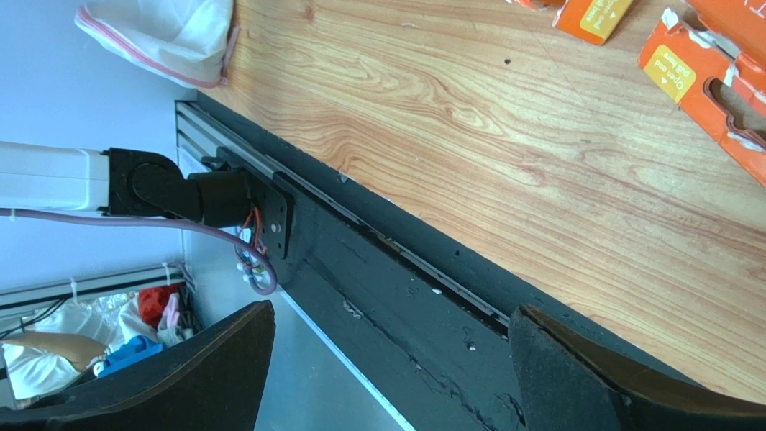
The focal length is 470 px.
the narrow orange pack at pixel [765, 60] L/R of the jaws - Right
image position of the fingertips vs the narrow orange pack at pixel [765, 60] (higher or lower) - Lower
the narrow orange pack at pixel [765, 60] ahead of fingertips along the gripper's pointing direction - 5.7 centimeters
